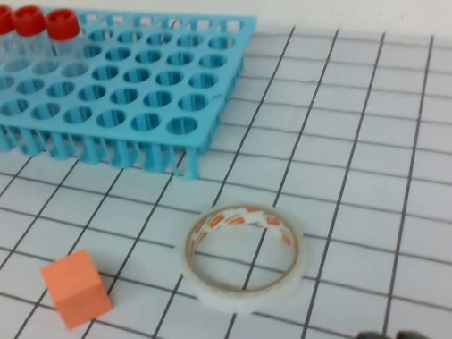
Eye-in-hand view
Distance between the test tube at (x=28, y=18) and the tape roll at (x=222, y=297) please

32.2 centimetres

